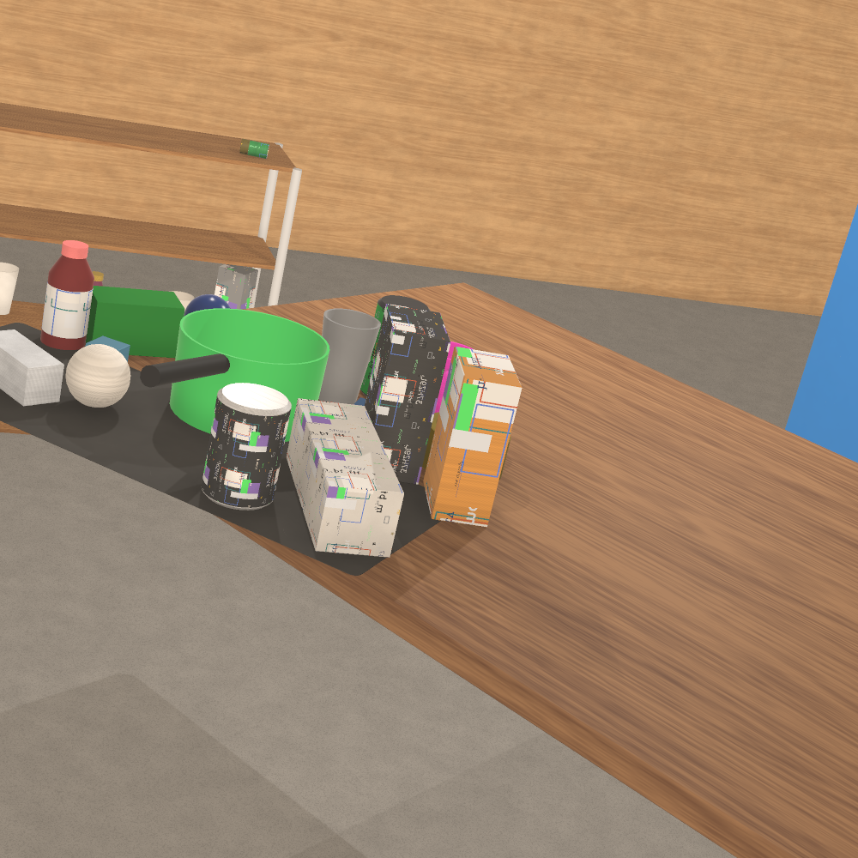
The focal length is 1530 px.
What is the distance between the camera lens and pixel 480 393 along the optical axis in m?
1.548

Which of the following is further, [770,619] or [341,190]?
[341,190]

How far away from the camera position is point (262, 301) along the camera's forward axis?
4.707 metres

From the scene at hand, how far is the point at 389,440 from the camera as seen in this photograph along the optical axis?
64.87 inches

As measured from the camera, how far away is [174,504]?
3.299m

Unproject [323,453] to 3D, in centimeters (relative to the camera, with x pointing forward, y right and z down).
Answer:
(151.6, -10.4, 2.4)

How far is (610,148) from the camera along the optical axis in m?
5.467

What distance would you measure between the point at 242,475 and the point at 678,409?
0.793m

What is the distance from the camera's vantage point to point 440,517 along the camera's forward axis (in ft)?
5.244

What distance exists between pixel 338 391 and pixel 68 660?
1.077m

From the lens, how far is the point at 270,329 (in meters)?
1.803

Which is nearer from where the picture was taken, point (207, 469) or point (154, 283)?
point (207, 469)

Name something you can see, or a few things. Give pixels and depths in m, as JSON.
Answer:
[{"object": "box", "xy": [343, 479], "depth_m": 1.469}]

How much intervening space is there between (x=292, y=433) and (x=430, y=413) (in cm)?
15.0

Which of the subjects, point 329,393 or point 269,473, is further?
point 329,393

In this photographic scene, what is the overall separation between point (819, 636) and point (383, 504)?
462mm

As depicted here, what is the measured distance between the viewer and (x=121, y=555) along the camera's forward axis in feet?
9.985

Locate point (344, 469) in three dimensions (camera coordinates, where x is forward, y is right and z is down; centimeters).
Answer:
(149.0, -8.2, 4.0)
